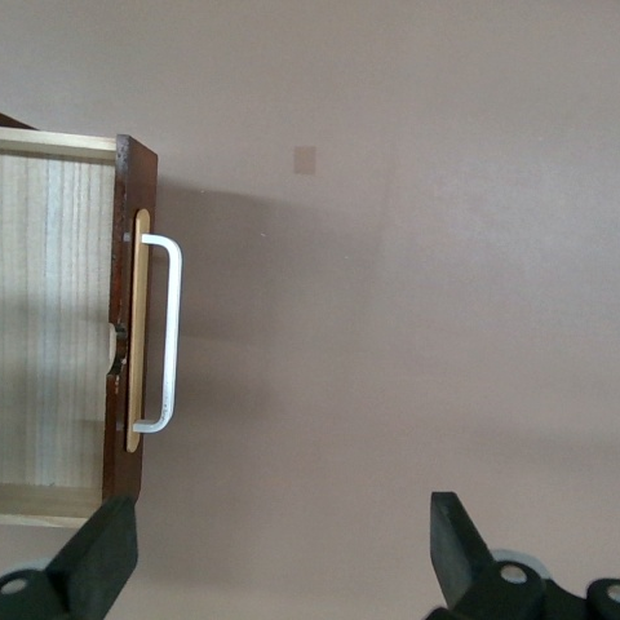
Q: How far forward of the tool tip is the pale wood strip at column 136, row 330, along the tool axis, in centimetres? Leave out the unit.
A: 26
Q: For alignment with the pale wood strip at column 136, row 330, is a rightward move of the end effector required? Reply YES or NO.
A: NO
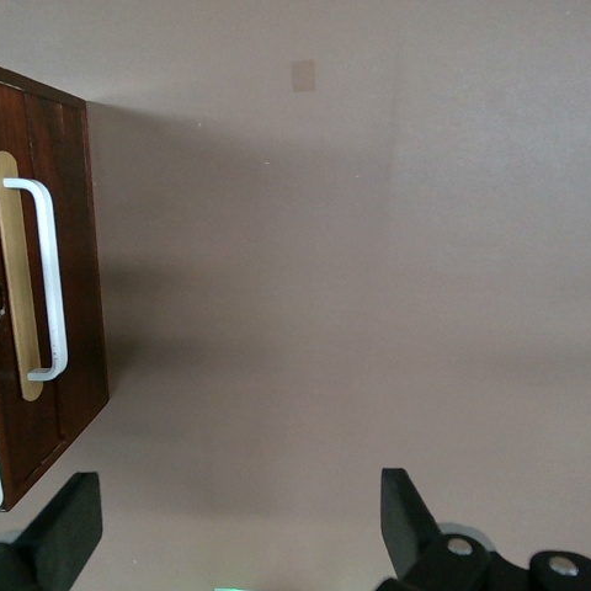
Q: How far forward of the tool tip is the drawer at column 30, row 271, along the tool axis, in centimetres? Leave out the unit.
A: 25
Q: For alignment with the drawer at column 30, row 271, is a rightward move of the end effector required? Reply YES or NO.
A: NO
